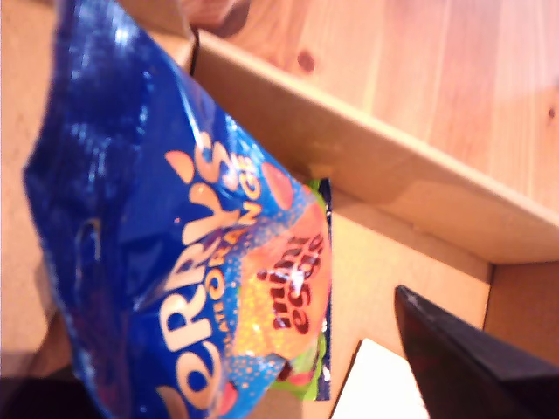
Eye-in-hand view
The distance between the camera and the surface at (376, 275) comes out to 215mm.
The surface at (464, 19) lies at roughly 281mm from the camera.
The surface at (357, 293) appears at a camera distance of 209mm.
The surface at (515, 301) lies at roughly 220mm from the camera.
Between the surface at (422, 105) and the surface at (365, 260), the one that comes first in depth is the surface at (365, 260).
